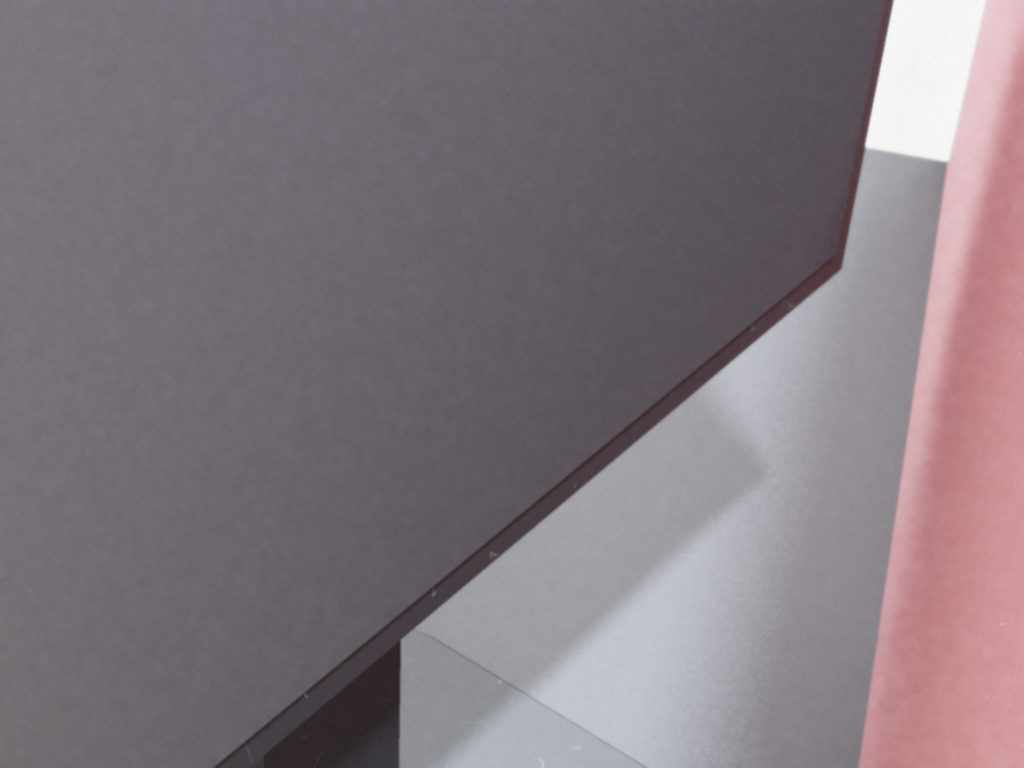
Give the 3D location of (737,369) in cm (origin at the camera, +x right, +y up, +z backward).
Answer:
(10.3, 0.7, -76.8)

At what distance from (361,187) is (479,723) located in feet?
0.897

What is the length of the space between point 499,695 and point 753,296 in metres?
0.165

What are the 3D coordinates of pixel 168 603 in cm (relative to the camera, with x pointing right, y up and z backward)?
(-7.3, -4.7, -35.9)

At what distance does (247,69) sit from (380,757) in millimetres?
248

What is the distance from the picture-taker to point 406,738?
0.570 metres

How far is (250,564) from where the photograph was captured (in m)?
0.379

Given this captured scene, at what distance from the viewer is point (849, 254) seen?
85.3cm

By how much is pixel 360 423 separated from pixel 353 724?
11.8 cm

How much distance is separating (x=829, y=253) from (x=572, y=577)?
0.527 ft

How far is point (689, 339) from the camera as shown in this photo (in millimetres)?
527

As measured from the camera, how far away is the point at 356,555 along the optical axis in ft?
1.362

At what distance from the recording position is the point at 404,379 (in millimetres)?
400

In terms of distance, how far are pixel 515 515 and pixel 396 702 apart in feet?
0.215

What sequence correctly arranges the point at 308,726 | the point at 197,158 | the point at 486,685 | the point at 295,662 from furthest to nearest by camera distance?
the point at 486,685
the point at 308,726
the point at 295,662
the point at 197,158

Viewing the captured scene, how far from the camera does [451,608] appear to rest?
0.635 meters

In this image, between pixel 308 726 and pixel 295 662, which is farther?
pixel 308 726

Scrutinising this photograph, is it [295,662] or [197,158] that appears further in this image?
[295,662]

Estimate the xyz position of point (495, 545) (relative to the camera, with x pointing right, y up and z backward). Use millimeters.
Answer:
(-5, -46, -476)

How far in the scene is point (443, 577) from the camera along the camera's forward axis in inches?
18.01

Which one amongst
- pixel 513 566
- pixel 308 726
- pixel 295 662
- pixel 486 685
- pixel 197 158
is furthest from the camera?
pixel 513 566

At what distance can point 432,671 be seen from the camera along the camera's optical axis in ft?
1.954

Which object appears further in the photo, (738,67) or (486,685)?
(486,685)
